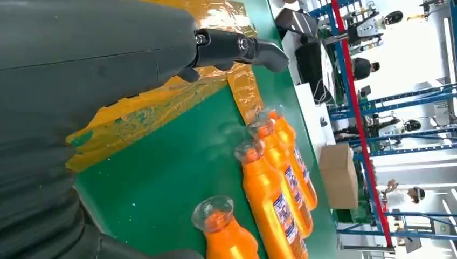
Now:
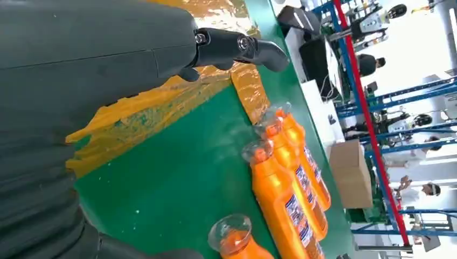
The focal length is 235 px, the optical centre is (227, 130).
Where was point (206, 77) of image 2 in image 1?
[203, 78]
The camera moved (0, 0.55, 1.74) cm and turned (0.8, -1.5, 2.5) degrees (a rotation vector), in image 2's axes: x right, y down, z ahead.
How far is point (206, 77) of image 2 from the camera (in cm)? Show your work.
Match in image 1: (203, 78)
Lens distortion: small
Corrected for the turn = (203, 78) rotated by (-0.8, 1.5, -2.5) degrees = (207, 83)
Shift in y = 83 - 77 = 6 px, too small to triangulate
Depth by eye ≈ 40.4 cm
